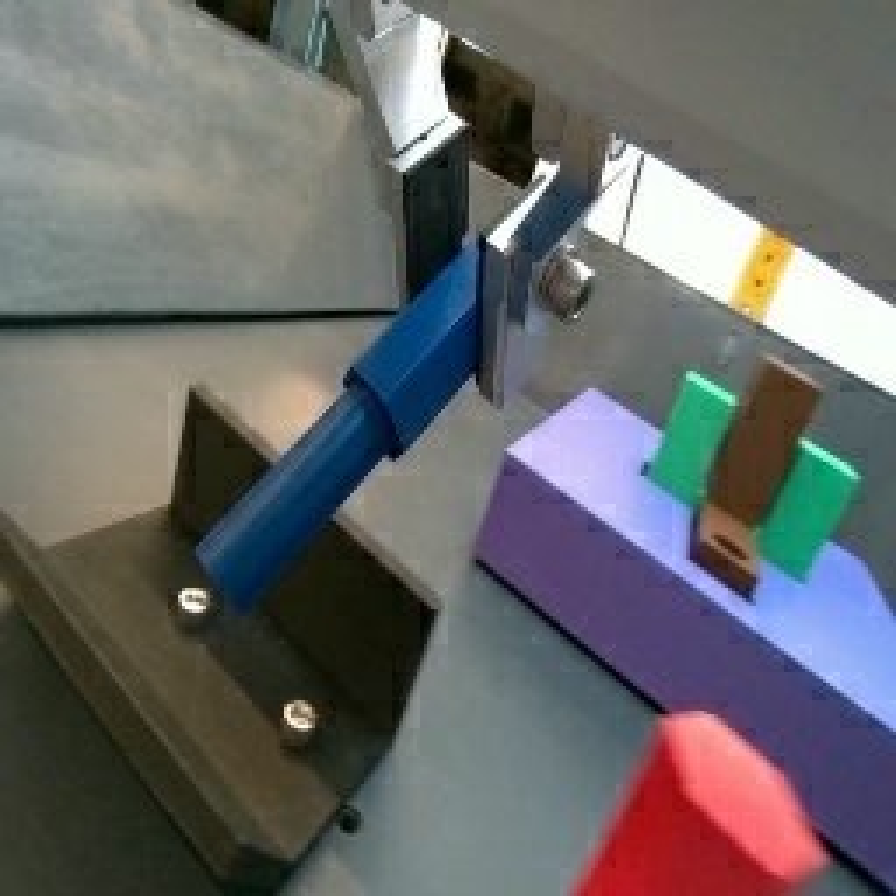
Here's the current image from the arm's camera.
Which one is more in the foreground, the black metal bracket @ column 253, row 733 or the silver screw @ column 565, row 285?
The silver screw.
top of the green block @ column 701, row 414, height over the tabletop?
106 mm.
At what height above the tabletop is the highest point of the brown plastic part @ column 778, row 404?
130 mm.
